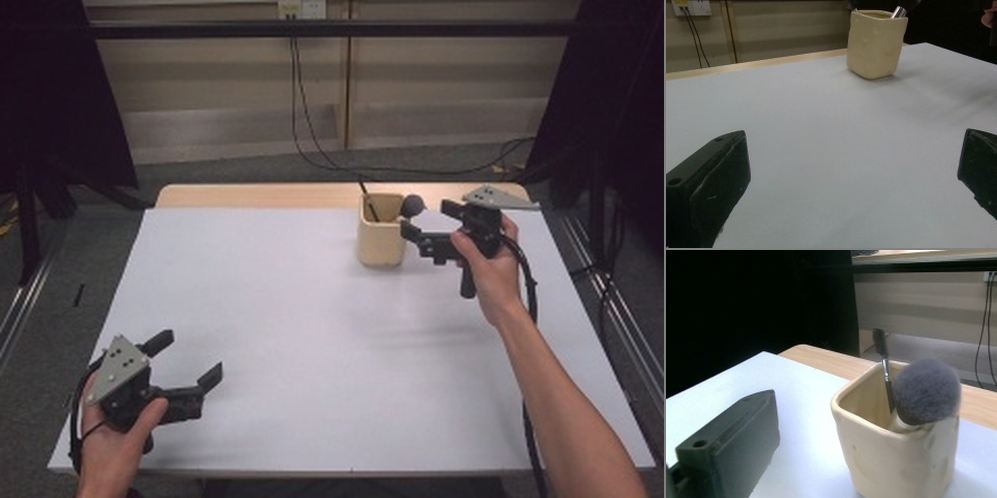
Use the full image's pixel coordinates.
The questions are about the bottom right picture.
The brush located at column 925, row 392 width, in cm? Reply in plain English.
Side to side, the width of the brush located at column 925, row 392 is about 3.1 cm.
